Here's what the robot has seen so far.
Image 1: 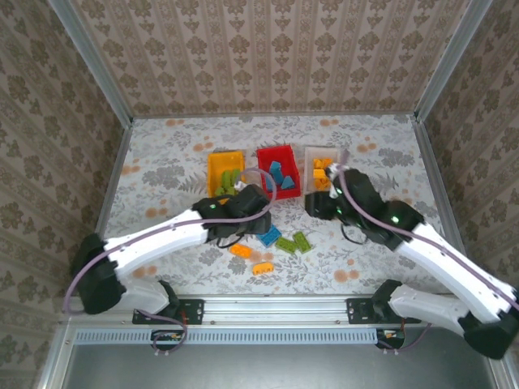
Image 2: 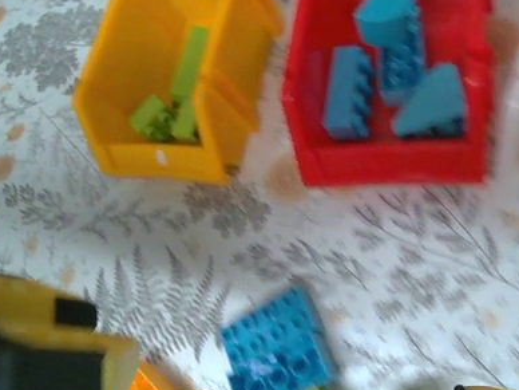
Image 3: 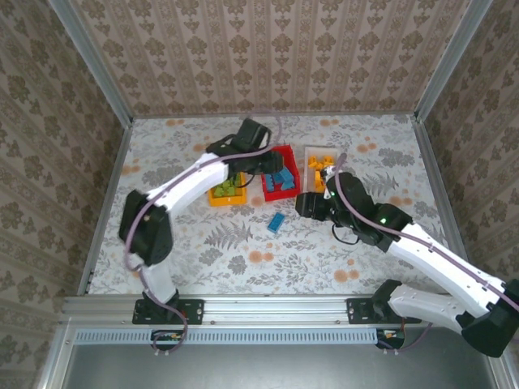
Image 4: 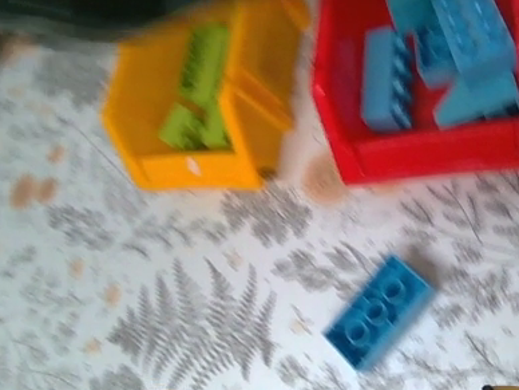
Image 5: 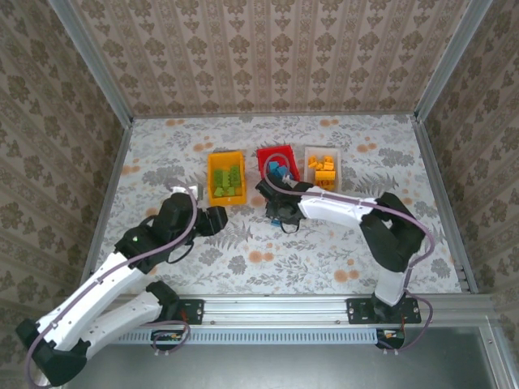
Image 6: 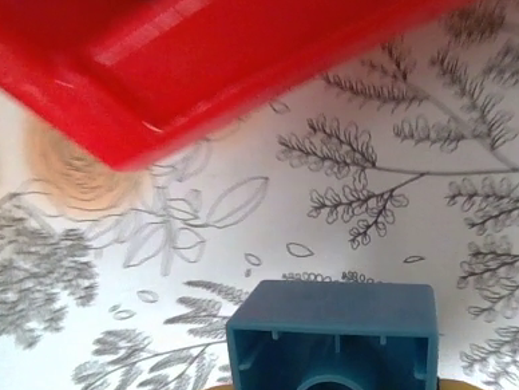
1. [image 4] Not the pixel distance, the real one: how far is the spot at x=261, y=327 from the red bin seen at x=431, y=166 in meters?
0.159 m
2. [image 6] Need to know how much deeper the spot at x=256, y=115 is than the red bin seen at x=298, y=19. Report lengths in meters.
0.045 m
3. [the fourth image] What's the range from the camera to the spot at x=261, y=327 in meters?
0.355 m
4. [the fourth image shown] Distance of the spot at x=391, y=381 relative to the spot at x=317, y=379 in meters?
0.049 m
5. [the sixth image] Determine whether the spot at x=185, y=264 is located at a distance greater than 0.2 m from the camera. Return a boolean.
False
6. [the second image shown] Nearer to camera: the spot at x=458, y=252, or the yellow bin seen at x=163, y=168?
The spot at x=458, y=252
